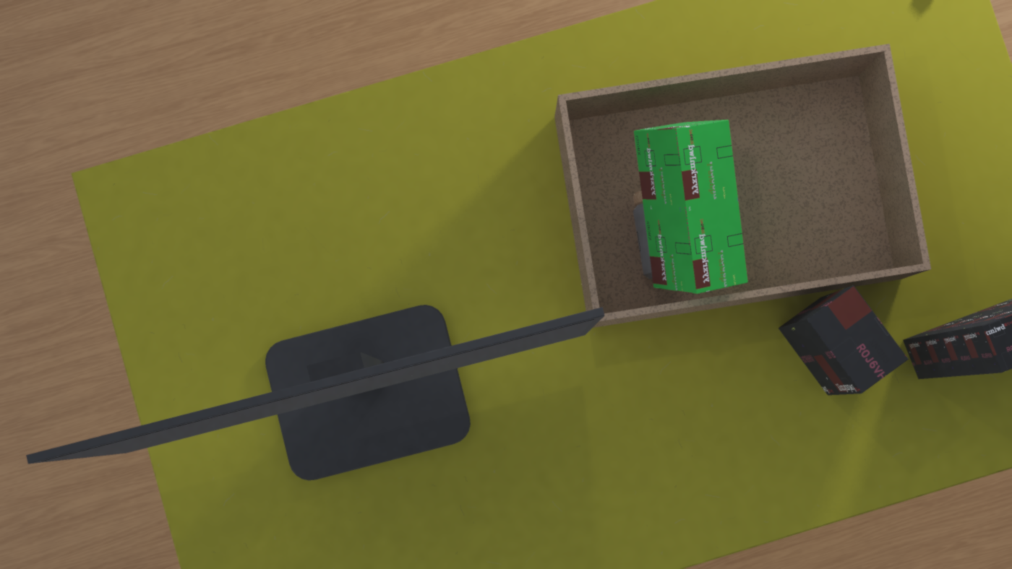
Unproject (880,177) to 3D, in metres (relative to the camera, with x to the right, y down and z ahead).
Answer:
(0.448, -0.128, 1.700)

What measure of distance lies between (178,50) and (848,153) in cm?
121.4

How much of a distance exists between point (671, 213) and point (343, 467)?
1.605 feet

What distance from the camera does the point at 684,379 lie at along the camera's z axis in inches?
66.63

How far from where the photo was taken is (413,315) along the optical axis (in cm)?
169.0

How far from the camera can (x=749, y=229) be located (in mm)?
1705

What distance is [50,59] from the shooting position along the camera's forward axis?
7.894 ft

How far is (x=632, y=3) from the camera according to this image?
7.918 ft

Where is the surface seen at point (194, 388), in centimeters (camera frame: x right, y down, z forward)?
(-37.1, 12.5, 169.2)

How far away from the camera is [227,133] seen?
171.9 centimetres

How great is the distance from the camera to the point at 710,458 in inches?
66.30

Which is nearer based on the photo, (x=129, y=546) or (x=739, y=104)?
(x=739, y=104)

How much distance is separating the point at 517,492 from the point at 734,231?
1.335 feet

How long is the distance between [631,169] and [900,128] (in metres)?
0.316

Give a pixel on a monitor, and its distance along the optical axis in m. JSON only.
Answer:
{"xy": [358, 417], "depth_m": 1.679}

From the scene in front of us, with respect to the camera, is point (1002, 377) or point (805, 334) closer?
point (805, 334)

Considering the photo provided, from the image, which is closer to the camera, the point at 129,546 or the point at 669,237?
the point at 669,237

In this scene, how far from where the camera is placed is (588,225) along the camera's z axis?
1706 mm
